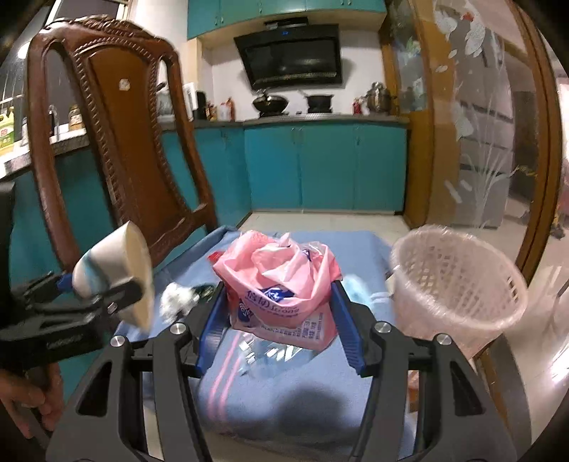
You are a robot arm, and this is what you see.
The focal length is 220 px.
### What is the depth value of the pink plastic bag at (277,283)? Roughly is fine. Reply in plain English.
The pink plastic bag at (277,283) lies at roughly 4 in from the camera.

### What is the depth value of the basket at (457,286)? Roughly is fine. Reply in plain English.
The basket at (457,286) lies at roughly 14 in from the camera.

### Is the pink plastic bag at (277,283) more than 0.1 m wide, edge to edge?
no

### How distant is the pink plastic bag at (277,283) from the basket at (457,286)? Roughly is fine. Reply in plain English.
The direct distance between the basket at (457,286) and the pink plastic bag at (277,283) works out to 19 in.

